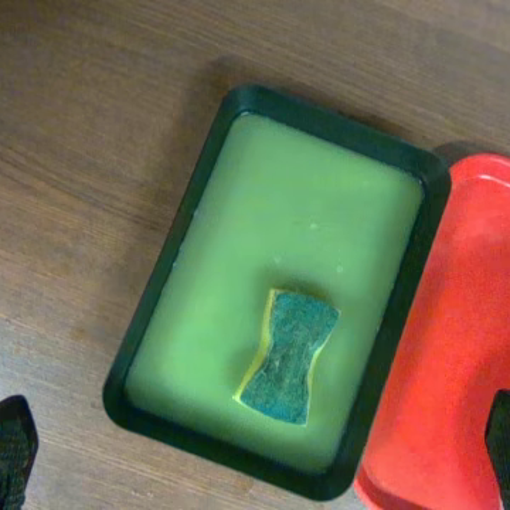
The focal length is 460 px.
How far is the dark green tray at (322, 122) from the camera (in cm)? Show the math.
Real size ≈ 28.0 cm
Edge pixels: (218, 460), (346, 118)
Size in the image = √((346 - 218)² + (460 - 118)²) = 365 px
Distance = focal length · real size / size in the image = 460 · 28.0 / 365 = 35.3 cm
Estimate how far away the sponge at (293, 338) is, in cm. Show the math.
Real size ≈ 9.7 cm
Edge pixels: (268, 416), (308, 295)
Size in the image = √((308 - 268)² + (416 - 295)²) = 127 px
Distance = focal length · real size / size in the image = 460 · 9.7 / 127 = 35.1 cm
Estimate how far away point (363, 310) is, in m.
0.369
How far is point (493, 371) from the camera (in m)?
0.374
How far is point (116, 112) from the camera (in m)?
0.384
